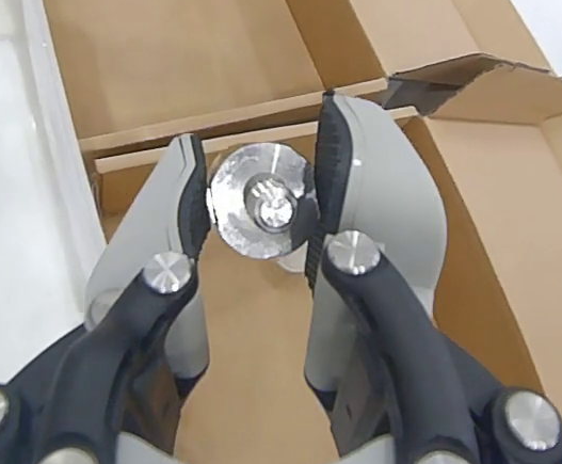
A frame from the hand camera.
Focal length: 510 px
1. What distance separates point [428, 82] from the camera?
340 mm
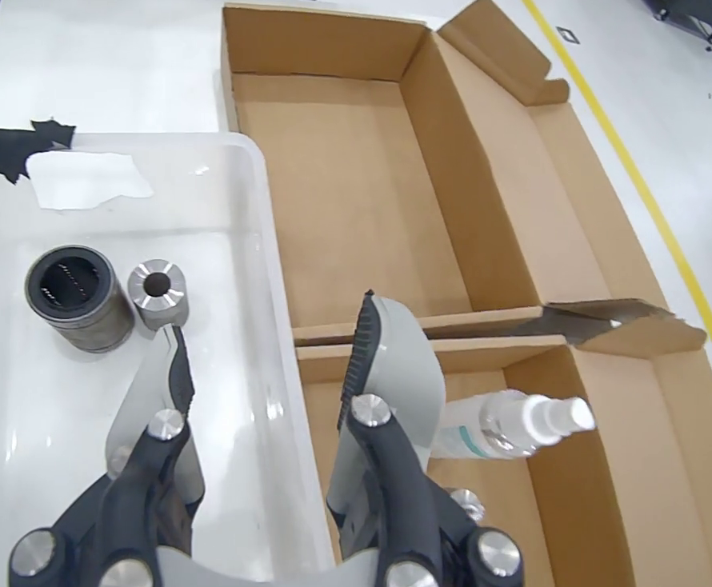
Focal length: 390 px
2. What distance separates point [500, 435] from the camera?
225 mm
